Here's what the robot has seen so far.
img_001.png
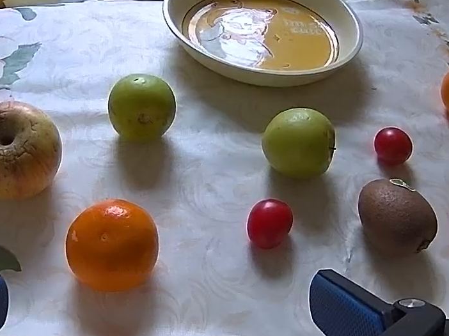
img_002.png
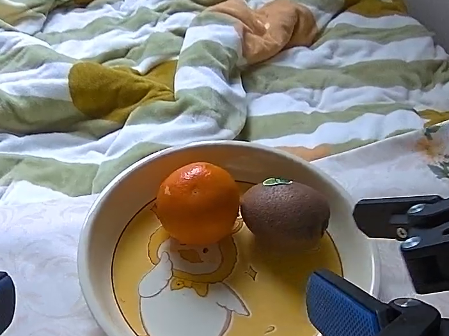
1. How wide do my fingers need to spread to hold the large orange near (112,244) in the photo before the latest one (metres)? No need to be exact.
0.05
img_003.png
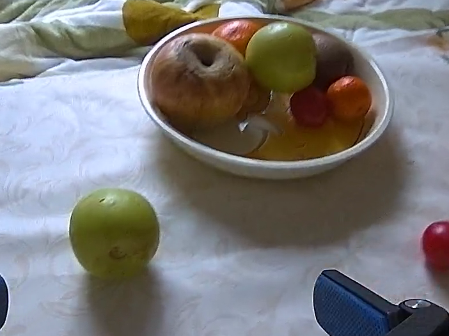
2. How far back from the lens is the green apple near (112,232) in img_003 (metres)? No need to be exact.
0.25
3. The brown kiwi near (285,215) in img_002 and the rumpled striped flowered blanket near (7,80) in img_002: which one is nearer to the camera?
brown kiwi
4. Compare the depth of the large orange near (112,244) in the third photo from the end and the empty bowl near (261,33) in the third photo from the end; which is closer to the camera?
large orange
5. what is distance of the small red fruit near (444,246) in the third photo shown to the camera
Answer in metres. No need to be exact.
0.25
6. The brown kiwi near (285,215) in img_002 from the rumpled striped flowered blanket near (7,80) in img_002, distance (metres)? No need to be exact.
0.57
